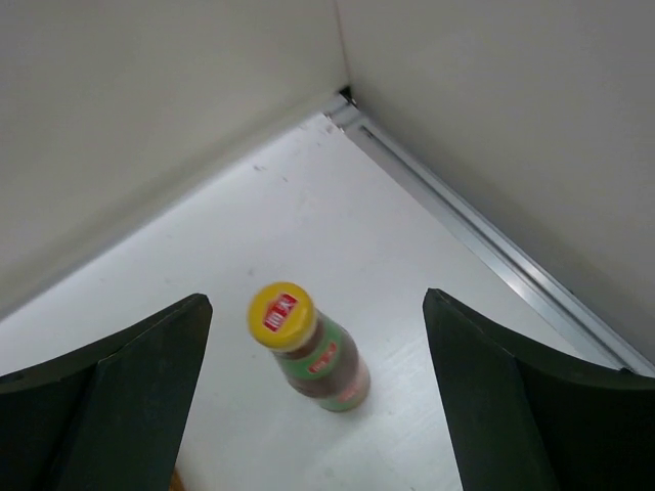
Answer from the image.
[INFO] measured fingertip distance to the yellow-capped red sauce bottle at [319, 360]: 8.4 cm
